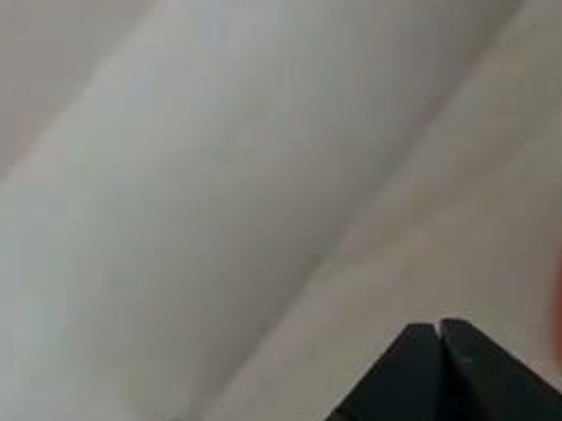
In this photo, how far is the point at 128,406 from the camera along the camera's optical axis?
0.23m

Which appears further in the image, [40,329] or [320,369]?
[40,329]

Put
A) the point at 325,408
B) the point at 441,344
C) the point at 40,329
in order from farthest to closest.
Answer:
the point at 40,329
the point at 325,408
the point at 441,344

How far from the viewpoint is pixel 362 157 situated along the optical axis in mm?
235

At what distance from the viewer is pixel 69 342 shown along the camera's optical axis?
0.23 meters

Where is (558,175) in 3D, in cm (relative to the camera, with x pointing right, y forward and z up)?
(7.9, 19.5, 1.0)

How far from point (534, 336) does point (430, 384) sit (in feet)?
0.42

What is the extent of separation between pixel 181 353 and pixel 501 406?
171 millimetres

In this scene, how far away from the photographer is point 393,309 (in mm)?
192

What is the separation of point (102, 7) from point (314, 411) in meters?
0.14

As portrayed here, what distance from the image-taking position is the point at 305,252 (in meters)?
0.23

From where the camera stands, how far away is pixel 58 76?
0.23m

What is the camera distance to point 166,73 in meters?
0.23

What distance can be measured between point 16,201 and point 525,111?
0.15m

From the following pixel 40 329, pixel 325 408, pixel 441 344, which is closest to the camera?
pixel 441 344

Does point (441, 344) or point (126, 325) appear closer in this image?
point (441, 344)

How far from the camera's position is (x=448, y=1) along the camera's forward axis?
236 mm

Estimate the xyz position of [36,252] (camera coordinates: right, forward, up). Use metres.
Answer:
(-0.074, 0.230, -0.013)

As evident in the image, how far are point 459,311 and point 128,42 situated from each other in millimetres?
130

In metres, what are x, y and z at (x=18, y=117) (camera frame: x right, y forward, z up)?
(-0.079, 0.229, 0.028)

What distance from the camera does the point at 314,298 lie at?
190 millimetres

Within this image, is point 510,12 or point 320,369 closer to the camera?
point 320,369
